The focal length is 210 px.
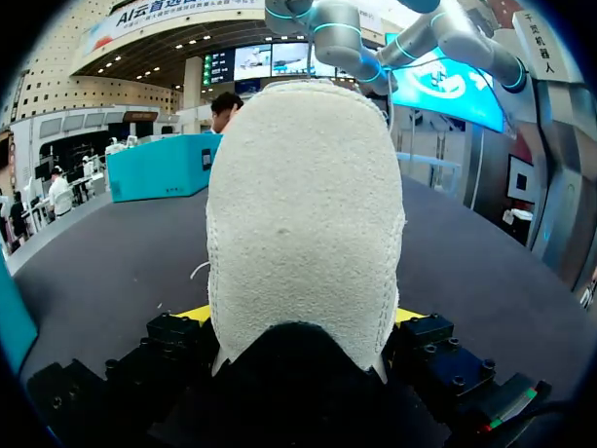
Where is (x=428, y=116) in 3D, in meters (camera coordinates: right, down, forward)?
(2.497, -2.105, 3.016)

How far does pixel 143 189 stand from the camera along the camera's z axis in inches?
15.91

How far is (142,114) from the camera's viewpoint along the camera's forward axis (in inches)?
180.01

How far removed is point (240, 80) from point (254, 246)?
22.664 ft

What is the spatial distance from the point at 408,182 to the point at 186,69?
25.245ft

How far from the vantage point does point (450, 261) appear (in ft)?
0.603

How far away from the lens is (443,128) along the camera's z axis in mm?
2666

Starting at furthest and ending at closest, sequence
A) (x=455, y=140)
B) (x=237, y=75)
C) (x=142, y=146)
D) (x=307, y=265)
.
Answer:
1. (x=237, y=75)
2. (x=455, y=140)
3. (x=142, y=146)
4. (x=307, y=265)

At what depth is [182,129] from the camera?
18.986ft

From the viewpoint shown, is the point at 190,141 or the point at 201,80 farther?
the point at 201,80

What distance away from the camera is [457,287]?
0.143 metres

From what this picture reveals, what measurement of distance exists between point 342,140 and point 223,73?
7120mm

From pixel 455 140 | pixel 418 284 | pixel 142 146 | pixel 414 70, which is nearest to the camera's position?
pixel 418 284

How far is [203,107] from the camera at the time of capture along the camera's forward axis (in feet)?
17.834

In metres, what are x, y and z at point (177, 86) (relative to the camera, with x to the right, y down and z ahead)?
(-4.323, -4.946, 5.192)

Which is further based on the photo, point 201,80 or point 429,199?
point 201,80

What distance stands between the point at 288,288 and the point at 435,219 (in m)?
0.342

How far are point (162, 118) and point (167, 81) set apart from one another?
146.8 centimetres

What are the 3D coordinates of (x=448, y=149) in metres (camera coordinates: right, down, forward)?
(2.554, -1.291, 2.670)

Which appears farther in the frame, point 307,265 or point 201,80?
point 201,80

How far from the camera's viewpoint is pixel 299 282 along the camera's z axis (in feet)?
0.182

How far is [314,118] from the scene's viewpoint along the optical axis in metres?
0.055

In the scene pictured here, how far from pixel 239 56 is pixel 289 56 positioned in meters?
1.583
